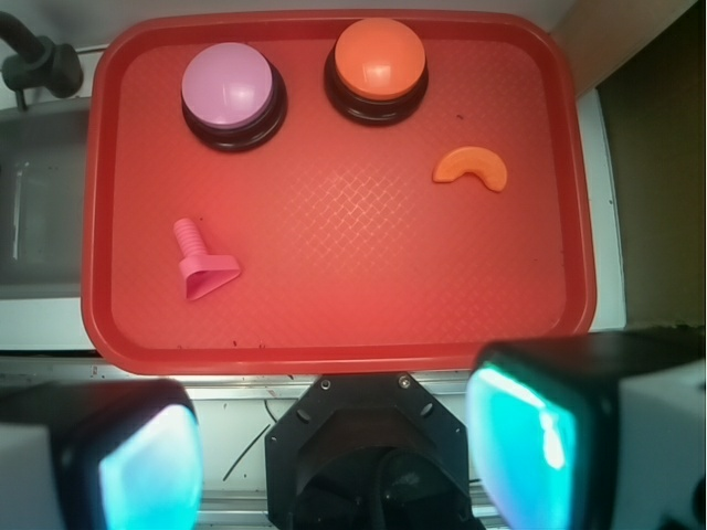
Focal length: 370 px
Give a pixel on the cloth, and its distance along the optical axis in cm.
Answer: No cloth in view, so I can't say.
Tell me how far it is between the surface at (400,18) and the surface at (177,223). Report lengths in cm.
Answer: ~25.4 cm
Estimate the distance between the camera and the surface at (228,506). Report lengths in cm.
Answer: ~29.4 cm
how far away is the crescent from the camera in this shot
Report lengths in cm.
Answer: ~29.9 cm
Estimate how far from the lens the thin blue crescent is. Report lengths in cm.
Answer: No thin blue crescent in view, so I can't say.
